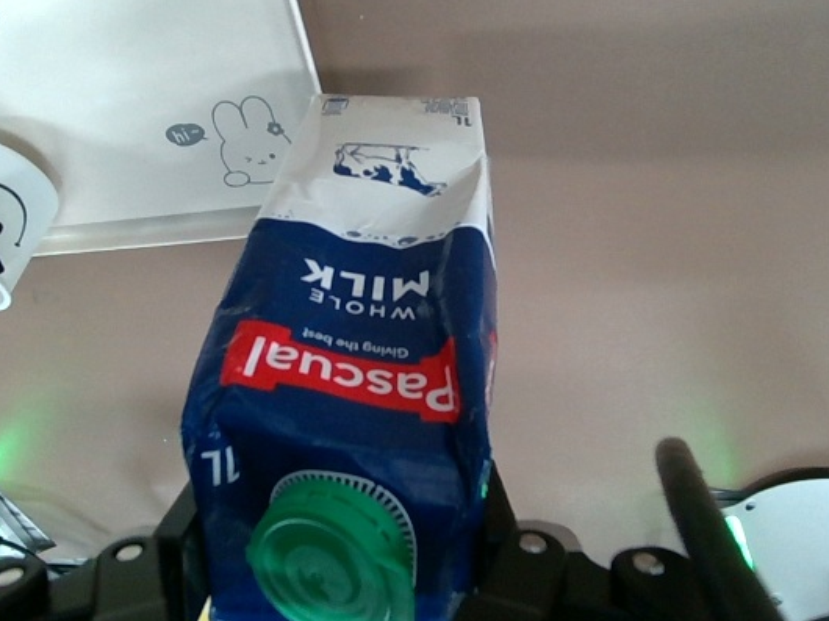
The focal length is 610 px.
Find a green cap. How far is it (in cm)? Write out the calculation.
Position in the image: (329, 556)
Edges: (247, 556), (412, 556)
Apparent span = 412 - 247 = 165 px
Physical span ≈ 3.2 cm
Depth = focal length * physical span / apparent span = 610 * 3.2 / 165 = 11.8 cm
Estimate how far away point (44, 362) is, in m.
0.596
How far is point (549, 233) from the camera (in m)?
0.415
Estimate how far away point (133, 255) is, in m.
0.486
